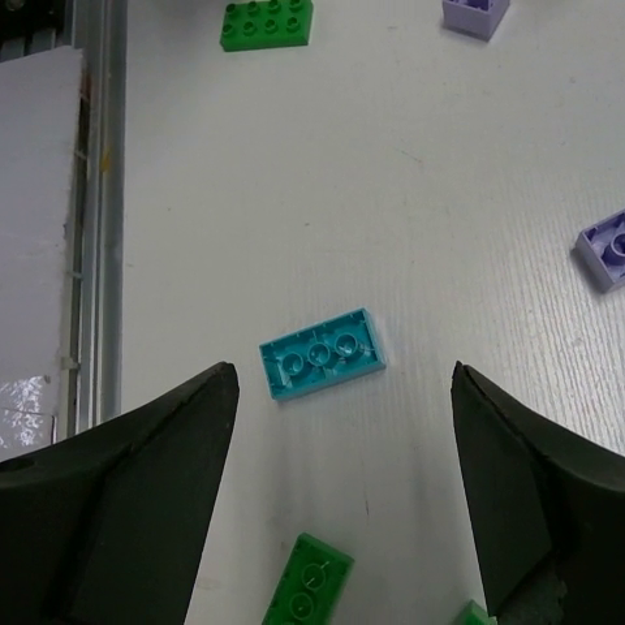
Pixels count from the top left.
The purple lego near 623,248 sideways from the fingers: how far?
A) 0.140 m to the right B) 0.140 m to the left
A

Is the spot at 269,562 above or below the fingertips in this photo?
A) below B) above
A

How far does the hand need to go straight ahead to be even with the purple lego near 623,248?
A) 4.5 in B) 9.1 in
A

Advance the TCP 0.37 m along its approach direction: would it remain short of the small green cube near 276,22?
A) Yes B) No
B

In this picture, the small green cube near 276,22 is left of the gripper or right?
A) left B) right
A

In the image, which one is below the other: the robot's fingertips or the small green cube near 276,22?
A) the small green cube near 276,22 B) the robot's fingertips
B

